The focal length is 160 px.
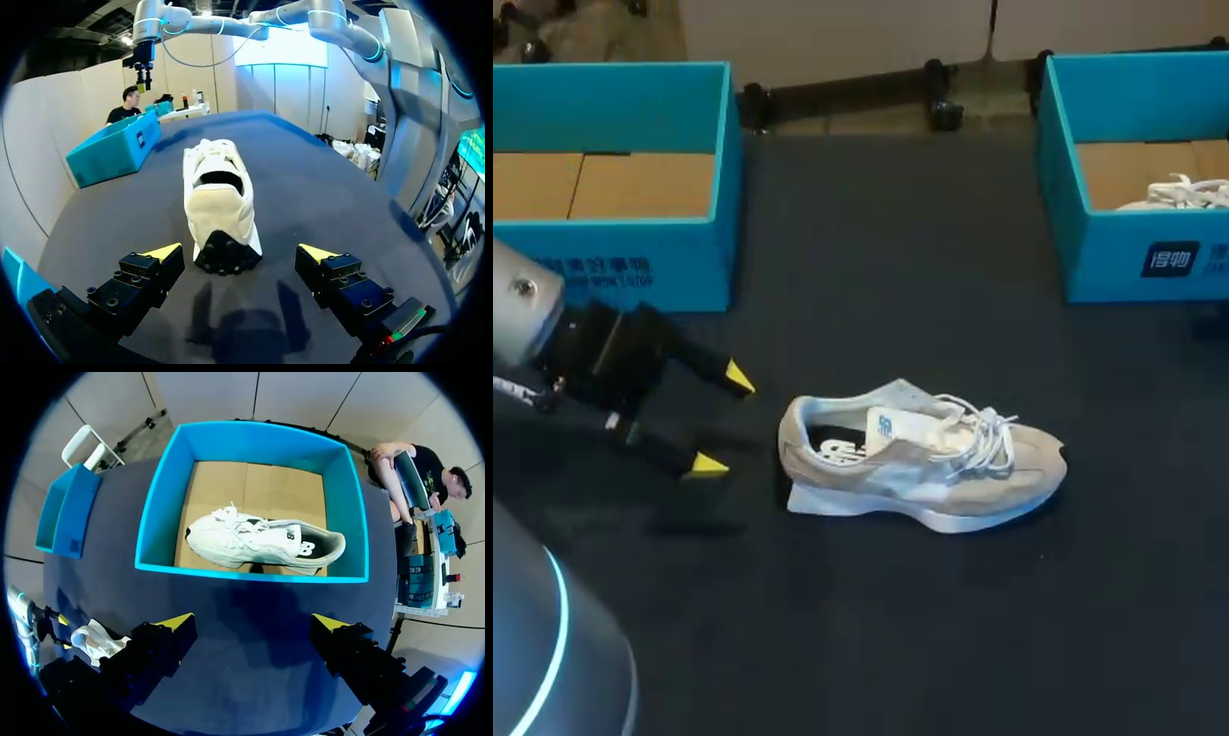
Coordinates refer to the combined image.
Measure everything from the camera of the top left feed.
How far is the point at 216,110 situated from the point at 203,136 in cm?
176.1

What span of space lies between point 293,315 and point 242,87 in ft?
7.620

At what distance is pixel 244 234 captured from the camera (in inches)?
6.41

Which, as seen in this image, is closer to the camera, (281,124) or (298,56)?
(281,124)

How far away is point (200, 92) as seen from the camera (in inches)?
69.14

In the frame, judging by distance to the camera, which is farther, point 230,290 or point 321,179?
point 321,179

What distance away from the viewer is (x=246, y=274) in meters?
0.185

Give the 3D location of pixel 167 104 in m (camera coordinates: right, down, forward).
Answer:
(-0.863, -0.950, 1.578)

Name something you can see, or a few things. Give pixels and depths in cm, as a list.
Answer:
- shoe (220, 193): 13.5 cm

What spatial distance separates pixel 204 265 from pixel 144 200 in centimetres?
22.6

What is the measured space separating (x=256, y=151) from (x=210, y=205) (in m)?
0.364

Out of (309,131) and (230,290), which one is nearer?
(230,290)

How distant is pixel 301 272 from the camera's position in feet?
0.317

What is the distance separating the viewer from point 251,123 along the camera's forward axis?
0.737 metres

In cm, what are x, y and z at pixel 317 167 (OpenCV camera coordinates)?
(19.8, -4.6, 38.2)

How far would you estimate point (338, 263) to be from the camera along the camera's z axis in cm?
6.4

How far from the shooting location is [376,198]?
0.890ft

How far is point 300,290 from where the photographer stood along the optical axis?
158 mm
